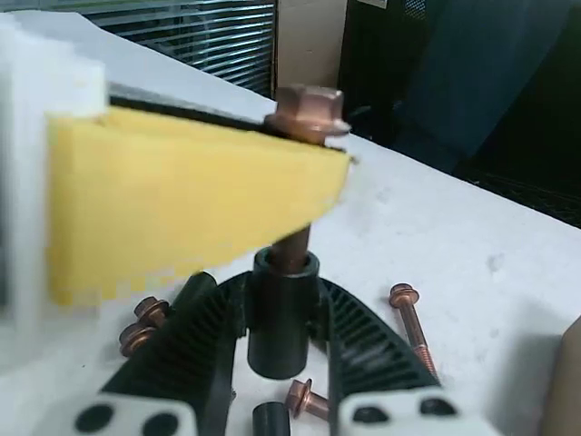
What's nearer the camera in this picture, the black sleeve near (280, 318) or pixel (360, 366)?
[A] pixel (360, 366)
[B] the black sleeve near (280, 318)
[A]
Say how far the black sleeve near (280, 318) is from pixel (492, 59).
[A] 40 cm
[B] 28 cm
[A]
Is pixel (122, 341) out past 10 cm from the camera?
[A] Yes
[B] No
[A]
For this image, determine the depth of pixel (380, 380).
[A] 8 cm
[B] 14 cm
[A]
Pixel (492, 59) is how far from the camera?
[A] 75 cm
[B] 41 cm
[B]
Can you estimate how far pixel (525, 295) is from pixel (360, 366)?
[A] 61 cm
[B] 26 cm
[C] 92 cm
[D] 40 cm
[B]
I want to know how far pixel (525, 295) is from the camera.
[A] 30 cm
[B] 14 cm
[A]
